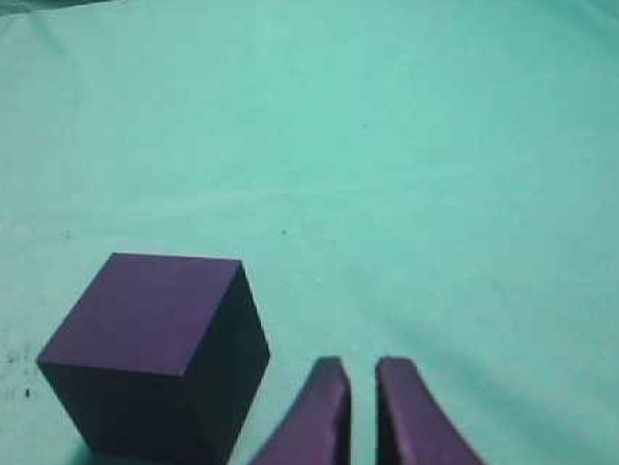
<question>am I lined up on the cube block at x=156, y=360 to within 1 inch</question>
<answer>no</answer>
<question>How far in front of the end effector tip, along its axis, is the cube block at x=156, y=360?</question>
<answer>8.8 centimetres</answer>
